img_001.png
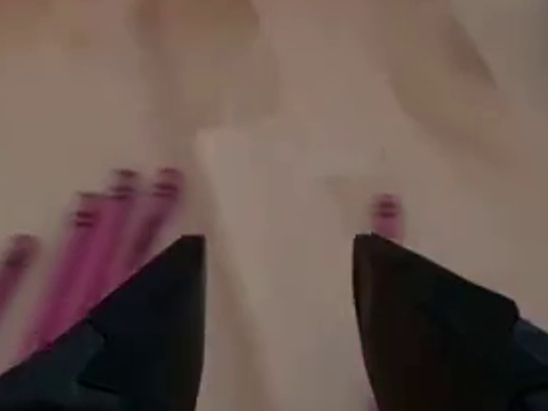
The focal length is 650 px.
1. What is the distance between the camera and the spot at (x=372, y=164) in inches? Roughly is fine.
10
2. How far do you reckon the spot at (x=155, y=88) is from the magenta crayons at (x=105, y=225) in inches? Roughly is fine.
3
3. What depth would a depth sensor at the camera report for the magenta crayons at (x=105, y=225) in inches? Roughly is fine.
9
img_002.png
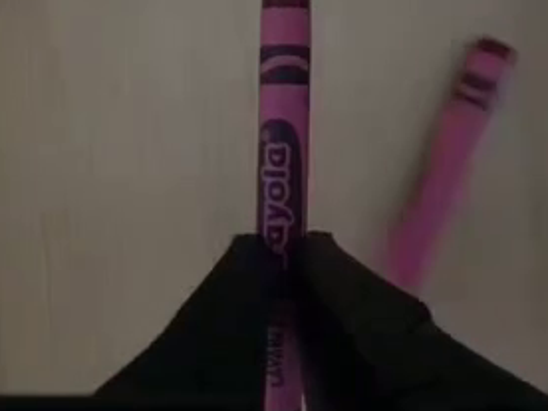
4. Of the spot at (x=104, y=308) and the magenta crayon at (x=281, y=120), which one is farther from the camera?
spot at (x=104, y=308)
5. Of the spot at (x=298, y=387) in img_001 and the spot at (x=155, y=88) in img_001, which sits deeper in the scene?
spot at (x=155, y=88) in img_001
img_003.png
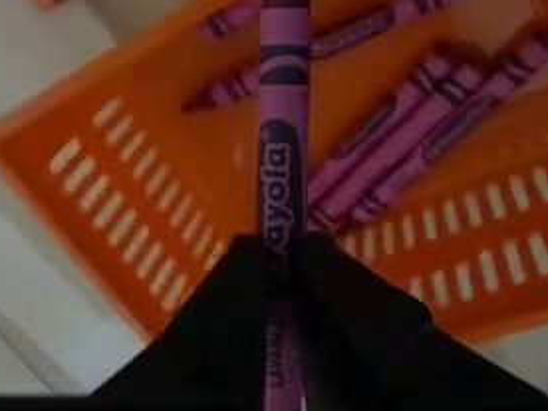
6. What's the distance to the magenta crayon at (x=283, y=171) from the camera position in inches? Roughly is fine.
4
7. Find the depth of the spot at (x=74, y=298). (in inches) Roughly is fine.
11
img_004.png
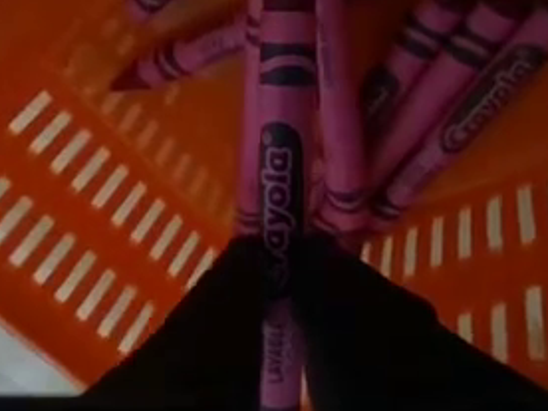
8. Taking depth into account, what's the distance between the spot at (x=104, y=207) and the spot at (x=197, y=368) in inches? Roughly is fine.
4
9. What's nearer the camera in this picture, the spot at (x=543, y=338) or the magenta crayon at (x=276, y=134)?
magenta crayon at (x=276, y=134)
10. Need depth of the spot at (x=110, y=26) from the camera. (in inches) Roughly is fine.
6
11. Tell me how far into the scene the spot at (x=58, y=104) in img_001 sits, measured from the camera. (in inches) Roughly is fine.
10
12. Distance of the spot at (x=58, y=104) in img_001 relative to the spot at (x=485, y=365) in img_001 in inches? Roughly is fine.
9
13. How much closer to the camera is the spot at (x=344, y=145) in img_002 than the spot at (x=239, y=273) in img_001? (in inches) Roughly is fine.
4
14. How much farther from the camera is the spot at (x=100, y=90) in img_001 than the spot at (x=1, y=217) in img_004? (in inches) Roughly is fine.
5
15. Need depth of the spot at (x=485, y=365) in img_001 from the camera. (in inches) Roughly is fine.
3
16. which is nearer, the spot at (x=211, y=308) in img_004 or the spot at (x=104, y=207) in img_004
spot at (x=211, y=308) in img_004
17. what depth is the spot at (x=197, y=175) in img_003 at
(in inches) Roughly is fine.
9
